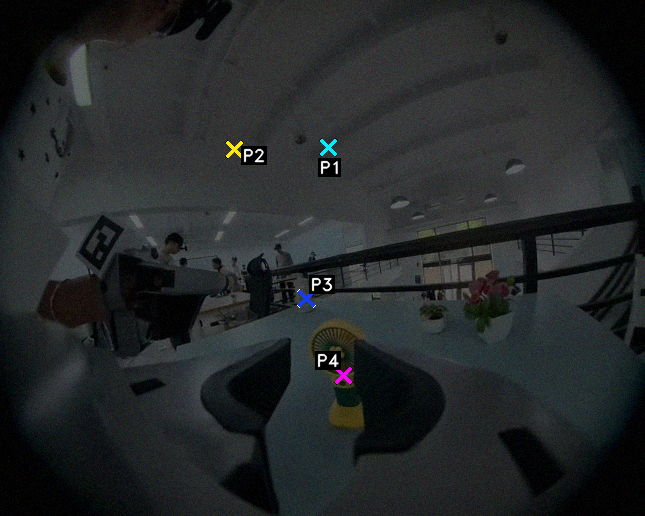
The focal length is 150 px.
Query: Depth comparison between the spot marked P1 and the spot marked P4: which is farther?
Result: the spot marked P1
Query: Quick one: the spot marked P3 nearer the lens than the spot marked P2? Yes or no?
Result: yes
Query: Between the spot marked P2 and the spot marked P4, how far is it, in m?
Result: roughly 3.31 metres
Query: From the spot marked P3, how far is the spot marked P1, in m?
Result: roughly 3.52 metres
